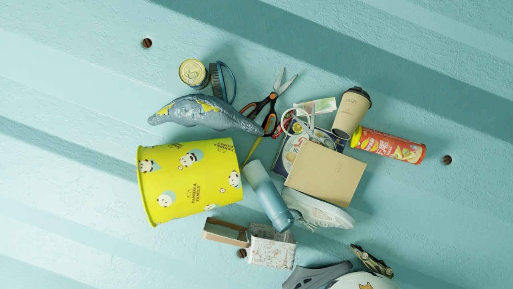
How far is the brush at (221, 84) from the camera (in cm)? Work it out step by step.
Edge pixels: (219, 60), (228, 103)
True size across the line of sight ≈ 13.0 cm
Size in the image = sqrt((228 - 219)^2 + (103 - 60)^2) = 44 px
Focal length ≈ 370 px
Distance from the camera = focal length * true size / size in the image = 370 * 13.0 / 44 = 109.3 cm
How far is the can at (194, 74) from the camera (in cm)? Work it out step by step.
Edge pixels: (194, 58), (194, 89)
True size across the line of sight ≈ 8.9 cm
Size in the image = 89 - 58 = 31 px
Distance from the camera = focal length * true size / size in the image = 370 * 8.9 / 31 = 106.2 cm
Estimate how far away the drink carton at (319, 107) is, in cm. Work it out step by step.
Edge pixels: (293, 106), (335, 99)
True size across the line of sight ≈ 13.1 cm
Size in the image = sqrt((335 - 293)^2 + (106 - 99)^2) = 43 px
Distance from the camera = focal length * true size / size in the image = 370 * 13.1 / 43 = 112.7 cm
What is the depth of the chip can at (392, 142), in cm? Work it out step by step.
Edge pixels: (352, 135), (425, 155)
True size across the line of sight ≈ 23.0 cm
Size in the image = sqrt((425 - 352)^2 + (155 - 135)^2) = 76 px
Distance from the camera = focal length * true size / size in the image = 370 * 23.0 / 76 = 112.0 cm
